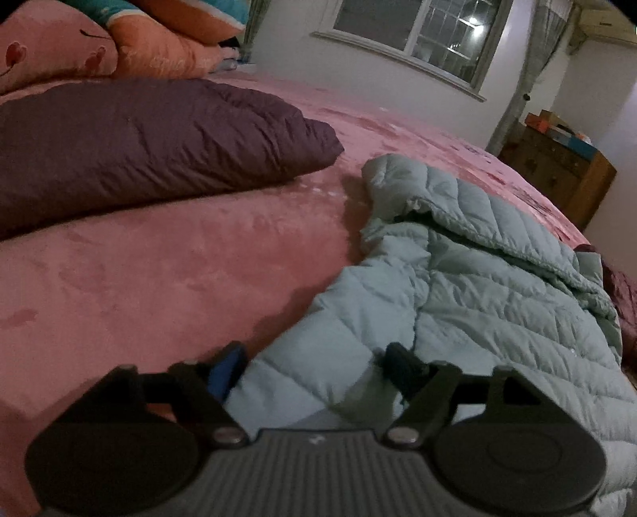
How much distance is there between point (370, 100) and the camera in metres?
1.96

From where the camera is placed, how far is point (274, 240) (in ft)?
0.79

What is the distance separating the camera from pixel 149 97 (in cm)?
21.9

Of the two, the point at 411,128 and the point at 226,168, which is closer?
the point at 226,168

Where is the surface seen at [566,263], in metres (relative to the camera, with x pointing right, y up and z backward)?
(0.310, 0.022, -0.265)

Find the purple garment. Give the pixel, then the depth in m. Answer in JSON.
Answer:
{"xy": [139, 139], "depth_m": 0.192}

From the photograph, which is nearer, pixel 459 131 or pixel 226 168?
pixel 226 168

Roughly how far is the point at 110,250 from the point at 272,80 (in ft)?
3.81

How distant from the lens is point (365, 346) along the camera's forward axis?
0.15 meters

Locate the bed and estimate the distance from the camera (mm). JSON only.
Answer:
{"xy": [151, 278], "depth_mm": 176}

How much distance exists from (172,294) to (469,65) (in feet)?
8.80

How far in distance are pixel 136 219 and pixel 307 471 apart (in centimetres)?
23.6

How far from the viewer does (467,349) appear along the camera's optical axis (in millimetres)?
174

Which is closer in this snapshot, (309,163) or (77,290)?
(77,290)

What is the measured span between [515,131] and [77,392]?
272.3 centimetres

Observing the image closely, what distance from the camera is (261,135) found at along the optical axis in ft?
0.85

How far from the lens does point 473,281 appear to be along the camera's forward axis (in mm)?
221

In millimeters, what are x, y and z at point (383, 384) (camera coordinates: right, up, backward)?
(36, -53, -144)

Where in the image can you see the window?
(418,31)

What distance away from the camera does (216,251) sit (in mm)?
212

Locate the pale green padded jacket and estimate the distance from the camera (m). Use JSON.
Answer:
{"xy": [477, 302], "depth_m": 0.206}
